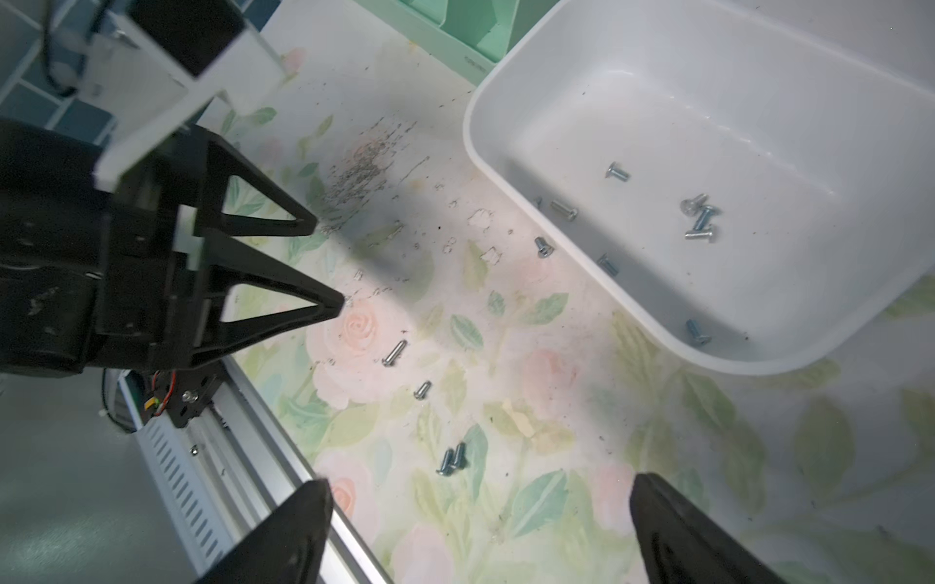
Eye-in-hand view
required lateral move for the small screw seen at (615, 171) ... Right
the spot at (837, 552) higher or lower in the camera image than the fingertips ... Lower
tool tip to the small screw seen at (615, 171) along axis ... 21.1 cm
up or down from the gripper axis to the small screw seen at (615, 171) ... Up
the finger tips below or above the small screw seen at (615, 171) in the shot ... Below
